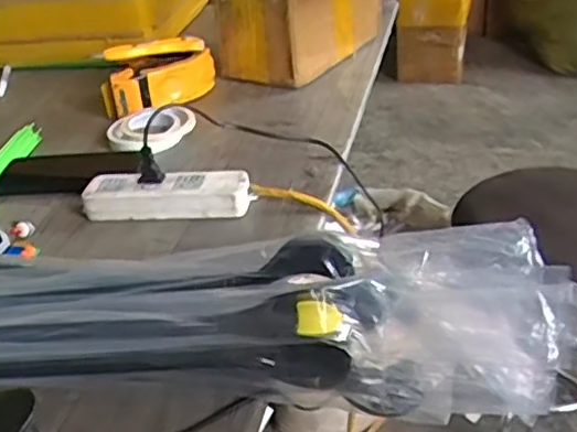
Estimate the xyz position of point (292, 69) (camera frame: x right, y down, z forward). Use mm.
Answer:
(6, -193, 897)

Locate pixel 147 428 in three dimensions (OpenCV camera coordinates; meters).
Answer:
(-0.099, 0.148, 0.471)

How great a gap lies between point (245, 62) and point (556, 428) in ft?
2.81

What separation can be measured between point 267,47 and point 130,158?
0.793ft

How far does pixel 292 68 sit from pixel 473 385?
544 mm

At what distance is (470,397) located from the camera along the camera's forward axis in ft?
1.53

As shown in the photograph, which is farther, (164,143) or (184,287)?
(164,143)

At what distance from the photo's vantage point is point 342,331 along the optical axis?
44.2cm

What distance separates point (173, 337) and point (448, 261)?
0.654 feet

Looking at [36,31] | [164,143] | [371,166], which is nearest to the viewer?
[164,143]

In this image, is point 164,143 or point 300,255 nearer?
point 300,255

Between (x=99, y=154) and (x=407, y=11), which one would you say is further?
(x=407, y=11)

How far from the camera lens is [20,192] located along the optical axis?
754mm

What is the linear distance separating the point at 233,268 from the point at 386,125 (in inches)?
57.52

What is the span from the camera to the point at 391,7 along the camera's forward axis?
40.95 inches

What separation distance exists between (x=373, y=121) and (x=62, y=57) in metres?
1.08

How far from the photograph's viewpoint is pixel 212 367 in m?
0.47

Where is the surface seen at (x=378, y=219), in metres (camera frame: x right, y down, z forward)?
(0.161, 0.007, 1.212)

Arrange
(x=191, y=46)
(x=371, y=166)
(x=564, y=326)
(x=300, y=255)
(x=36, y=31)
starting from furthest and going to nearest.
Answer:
1. (x=371, y=166)
2. (x=36, y=31)
3. (x=191, y=46)
4. (x=300, y=255)
5. (x=564, y=326)

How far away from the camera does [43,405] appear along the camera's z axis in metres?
0.48

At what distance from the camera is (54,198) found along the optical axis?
740mm

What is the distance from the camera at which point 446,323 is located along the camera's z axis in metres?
0.49

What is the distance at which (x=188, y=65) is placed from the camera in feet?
2.91
